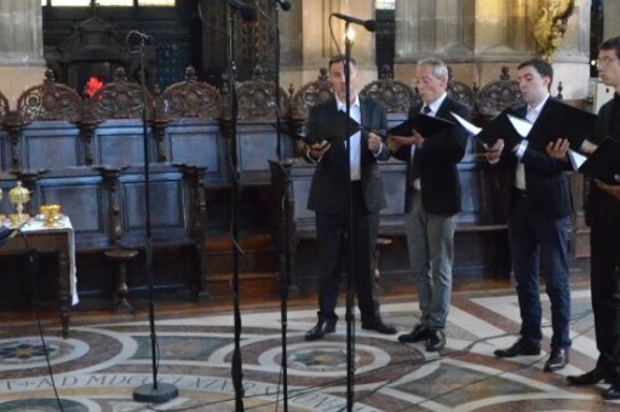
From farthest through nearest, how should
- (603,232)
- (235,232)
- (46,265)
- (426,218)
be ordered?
1. (46,265)
2. (426,218)
3. (603,232)
4. (235,232)

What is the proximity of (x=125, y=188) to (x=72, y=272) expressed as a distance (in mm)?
1489

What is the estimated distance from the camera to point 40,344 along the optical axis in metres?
7.42

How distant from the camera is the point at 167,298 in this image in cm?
884

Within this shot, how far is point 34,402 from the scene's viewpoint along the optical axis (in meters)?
5.99

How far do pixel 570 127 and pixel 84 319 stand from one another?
14.3 ft

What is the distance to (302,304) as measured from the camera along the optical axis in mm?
8591

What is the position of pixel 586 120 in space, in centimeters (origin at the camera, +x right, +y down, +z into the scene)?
(155, -48, 560)

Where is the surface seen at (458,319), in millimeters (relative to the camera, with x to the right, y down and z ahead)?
(1171, 892, 7891)

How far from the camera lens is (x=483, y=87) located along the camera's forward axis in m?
10.7

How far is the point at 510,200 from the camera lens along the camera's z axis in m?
6.68

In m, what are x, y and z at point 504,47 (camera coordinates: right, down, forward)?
(2.31, -1.88, 11.90)

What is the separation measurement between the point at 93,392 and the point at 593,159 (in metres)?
3.29

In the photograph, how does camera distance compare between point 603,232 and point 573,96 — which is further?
point 573,96

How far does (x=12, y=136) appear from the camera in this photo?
30.9 ft

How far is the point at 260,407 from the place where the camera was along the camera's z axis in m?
5.81

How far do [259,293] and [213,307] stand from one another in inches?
23.3

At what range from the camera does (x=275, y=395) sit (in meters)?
6.05

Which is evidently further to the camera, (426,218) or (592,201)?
(426,218)

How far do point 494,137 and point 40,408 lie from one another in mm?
3102

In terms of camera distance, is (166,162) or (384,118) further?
(166,162)

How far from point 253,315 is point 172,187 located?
1657 mm

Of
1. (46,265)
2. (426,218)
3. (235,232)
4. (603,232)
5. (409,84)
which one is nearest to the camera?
(235,232)
